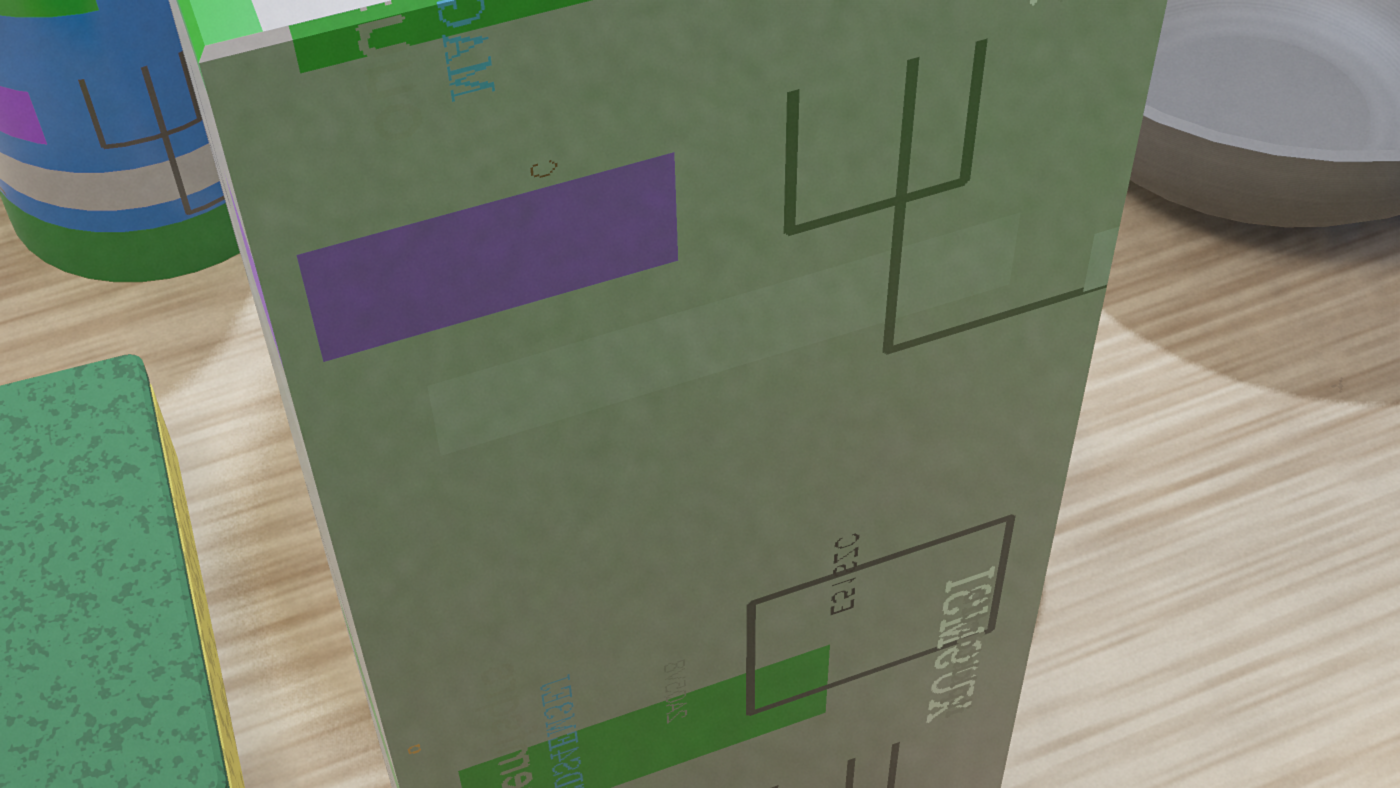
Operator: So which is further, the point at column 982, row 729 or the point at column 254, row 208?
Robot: the point at column 982, row 729
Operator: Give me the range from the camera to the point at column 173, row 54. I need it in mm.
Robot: about 362 mm
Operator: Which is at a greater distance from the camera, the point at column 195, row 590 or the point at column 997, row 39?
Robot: the point at column 195, row 590
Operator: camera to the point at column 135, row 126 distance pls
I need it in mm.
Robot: about 369 mm
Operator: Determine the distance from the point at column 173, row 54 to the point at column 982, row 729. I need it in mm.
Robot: about 202 mm
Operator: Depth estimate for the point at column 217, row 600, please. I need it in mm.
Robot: about 347 mm
